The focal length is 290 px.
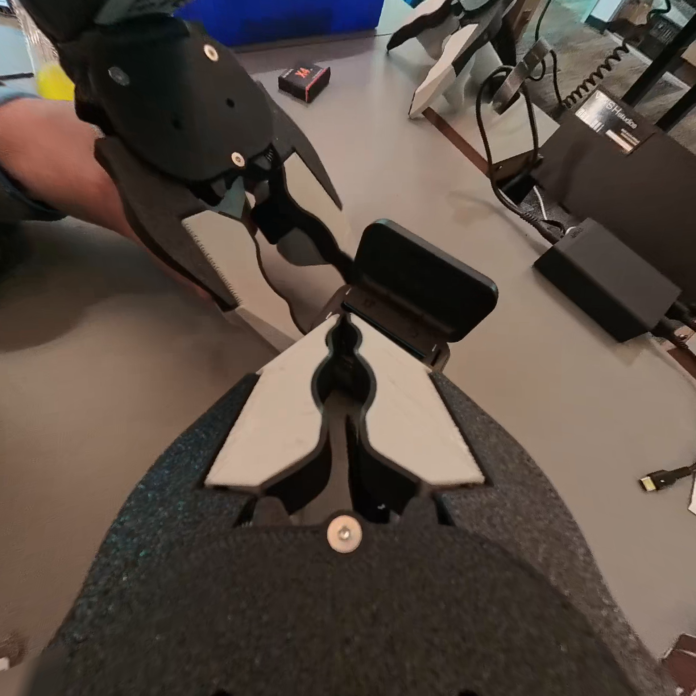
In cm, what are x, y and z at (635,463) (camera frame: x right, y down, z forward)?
(20.7, 8.3, 21.0)

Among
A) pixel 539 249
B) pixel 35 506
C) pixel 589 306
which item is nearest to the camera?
pixel 35 506

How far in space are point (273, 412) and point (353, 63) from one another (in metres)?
0.483

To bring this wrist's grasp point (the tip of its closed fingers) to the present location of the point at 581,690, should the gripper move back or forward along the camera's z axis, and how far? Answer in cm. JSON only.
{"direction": "back", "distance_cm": 11.6}

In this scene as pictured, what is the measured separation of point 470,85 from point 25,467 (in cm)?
58.2

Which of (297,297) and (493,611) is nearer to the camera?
(493,611)

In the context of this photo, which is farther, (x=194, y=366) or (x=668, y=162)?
(x=668, y=162)

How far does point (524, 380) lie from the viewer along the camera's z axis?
22.5 cm

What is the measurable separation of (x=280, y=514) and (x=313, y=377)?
0.043m

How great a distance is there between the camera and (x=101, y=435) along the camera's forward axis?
16.8cm

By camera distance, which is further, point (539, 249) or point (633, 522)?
point (539, 249)

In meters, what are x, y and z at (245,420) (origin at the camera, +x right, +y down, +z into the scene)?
(-0.028, 0.020, 0.079)

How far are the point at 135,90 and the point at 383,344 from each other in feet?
0.429

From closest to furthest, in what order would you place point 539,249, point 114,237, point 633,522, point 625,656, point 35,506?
point 625,656 < point 35,506 < point 633,522 < point 114,237 < point 539,249

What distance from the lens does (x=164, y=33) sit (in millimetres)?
115

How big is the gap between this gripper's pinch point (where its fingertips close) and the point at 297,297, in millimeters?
85

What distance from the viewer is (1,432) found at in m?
0.161

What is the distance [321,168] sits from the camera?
0.552ft

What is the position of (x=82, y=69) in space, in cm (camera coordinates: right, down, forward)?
(-9.3, -9.8, 10.2)

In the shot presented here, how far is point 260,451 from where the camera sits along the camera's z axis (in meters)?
0.071

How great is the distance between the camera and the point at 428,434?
7.5 cm

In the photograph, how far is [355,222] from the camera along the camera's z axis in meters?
0.265

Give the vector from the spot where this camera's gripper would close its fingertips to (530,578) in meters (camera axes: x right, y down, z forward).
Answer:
(0.030, 0.052, -0.106)

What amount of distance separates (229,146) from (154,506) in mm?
141

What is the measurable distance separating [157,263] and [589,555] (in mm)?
267

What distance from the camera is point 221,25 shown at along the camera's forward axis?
0.323m

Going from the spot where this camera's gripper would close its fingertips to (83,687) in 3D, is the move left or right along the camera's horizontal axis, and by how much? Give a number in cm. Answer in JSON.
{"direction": "left", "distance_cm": 3.3}
